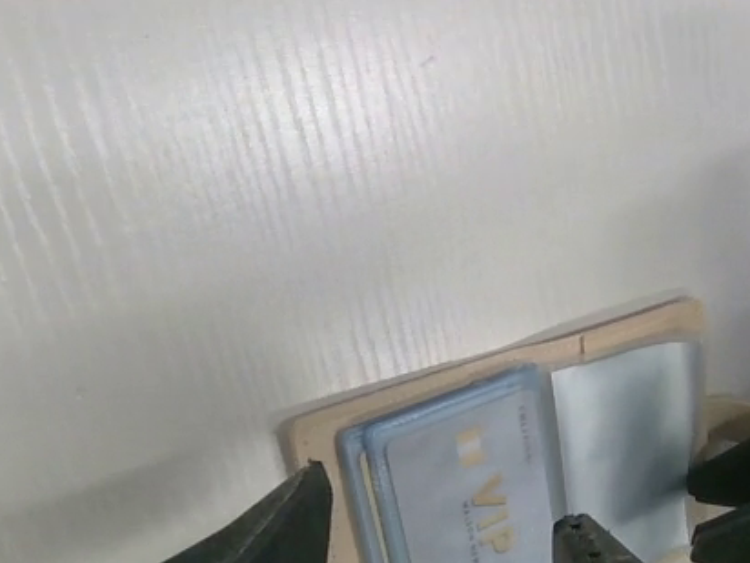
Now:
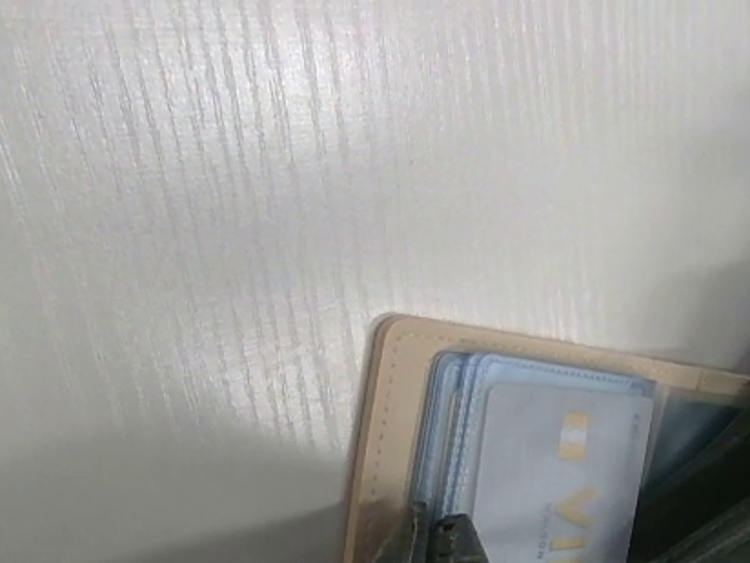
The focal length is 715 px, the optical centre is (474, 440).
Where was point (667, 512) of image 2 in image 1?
moved
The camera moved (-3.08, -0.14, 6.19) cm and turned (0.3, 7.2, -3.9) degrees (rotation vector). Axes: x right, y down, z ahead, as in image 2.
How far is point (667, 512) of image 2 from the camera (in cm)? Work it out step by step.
Match in image 1: it moved, so can't triangulate
Estimated depth ≈ 18.4 cm
